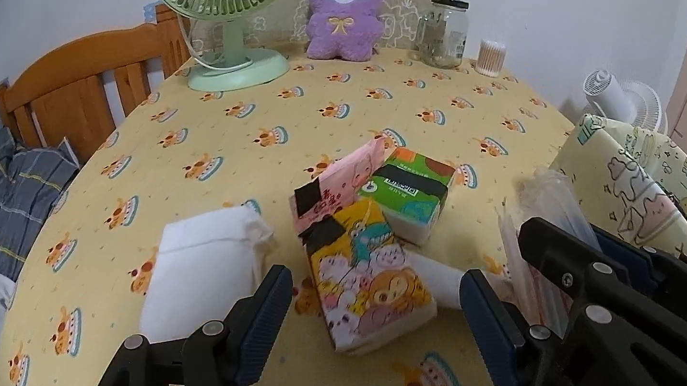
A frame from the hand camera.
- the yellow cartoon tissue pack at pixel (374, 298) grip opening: 5 centimeters.
